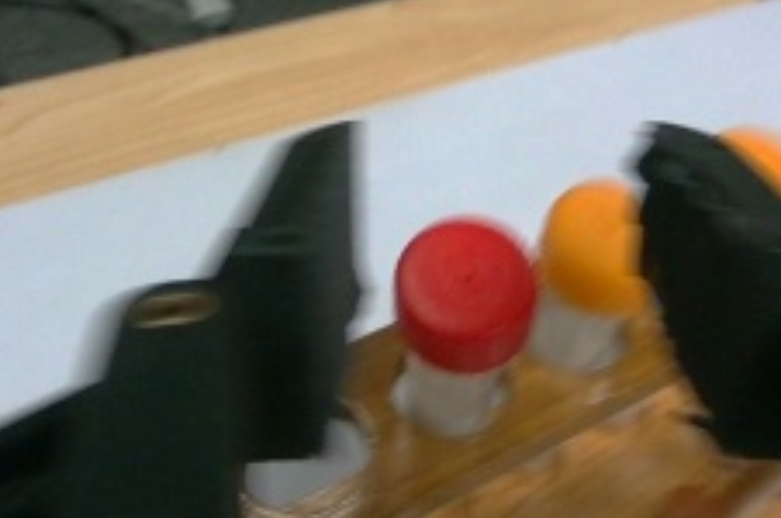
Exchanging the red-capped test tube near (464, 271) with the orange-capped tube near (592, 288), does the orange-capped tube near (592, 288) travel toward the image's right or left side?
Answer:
Left
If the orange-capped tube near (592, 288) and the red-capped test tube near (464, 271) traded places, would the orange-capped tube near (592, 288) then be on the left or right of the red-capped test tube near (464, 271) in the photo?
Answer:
Left
